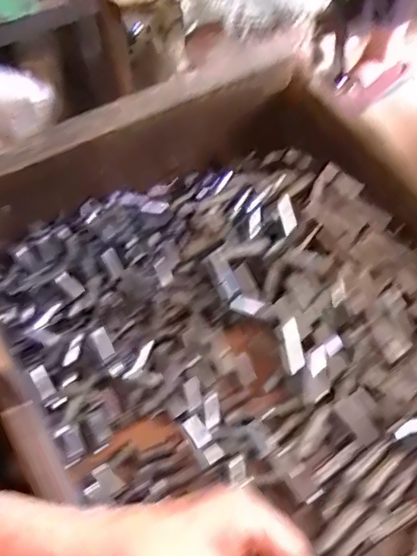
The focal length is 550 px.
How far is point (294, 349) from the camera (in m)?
0.410
